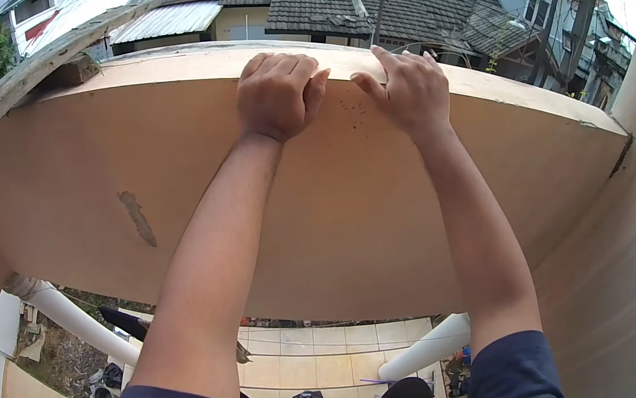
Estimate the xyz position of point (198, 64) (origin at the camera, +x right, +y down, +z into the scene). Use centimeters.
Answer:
(-18.4, -20.2, 37.8)

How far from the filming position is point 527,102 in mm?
388

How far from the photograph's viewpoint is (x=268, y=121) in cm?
33.8

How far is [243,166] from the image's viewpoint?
11.80 inches

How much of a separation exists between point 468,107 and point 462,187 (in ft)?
0.513

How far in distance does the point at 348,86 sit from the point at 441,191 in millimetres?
181

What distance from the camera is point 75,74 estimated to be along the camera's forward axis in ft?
1.067

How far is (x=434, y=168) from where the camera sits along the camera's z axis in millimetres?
332

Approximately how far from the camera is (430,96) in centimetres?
33.0

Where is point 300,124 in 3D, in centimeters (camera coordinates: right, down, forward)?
(-2.2, -9.2, 35.0)

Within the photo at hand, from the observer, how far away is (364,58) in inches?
16.25

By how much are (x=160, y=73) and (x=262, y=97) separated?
17.9 cm

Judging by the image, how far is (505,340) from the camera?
0.236 metres

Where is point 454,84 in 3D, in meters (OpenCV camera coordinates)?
(0.219, -0.180, 0.395)

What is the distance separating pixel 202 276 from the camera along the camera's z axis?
20.8cm
